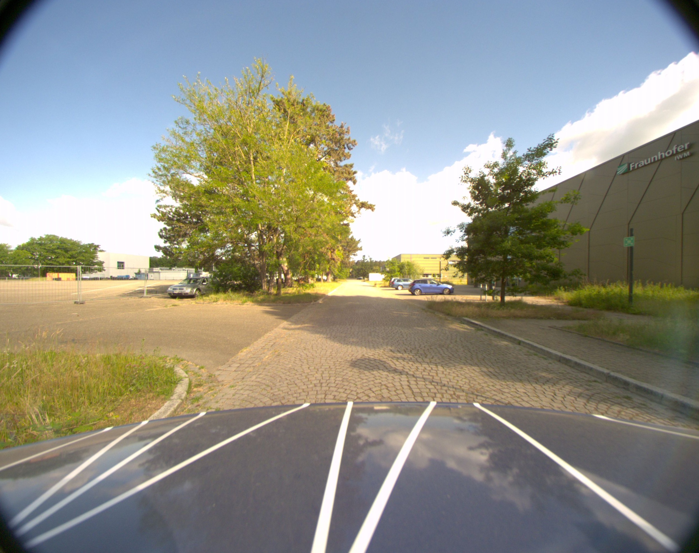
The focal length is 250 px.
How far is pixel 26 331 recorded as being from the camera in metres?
7.20

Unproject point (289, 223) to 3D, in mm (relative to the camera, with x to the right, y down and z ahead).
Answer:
(-2921, -2669, 11701)

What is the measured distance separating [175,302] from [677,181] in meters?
30.9

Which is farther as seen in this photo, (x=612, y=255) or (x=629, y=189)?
(x=612, y=255)

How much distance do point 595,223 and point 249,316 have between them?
84.3ft

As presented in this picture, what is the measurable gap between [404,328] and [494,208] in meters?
6.90

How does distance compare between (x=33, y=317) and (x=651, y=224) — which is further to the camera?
(x=651, y=224)

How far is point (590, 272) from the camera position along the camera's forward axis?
19628mm

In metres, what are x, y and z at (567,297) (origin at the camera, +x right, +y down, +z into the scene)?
(12.66, 1.09, 14.36)

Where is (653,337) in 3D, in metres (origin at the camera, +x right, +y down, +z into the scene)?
(6.30, 1.22, 5.11)

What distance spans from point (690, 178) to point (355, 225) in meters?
19.0

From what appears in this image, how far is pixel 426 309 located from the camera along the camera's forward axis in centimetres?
1351

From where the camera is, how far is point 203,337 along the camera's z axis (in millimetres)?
6778

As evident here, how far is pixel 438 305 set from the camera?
1238 cm

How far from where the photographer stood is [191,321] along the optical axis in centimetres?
896

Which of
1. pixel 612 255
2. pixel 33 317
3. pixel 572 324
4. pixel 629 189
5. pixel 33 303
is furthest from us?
pixel 612 255

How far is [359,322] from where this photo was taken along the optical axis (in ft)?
29.2

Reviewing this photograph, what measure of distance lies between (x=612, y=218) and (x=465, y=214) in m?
14.6

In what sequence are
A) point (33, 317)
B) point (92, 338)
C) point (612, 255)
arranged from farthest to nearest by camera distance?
point (612, 255) > point (33, 317) > point (92, 338)

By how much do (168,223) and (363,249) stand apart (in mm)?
40305

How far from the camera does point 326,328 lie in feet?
25.9

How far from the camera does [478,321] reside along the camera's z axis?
28.9 feet
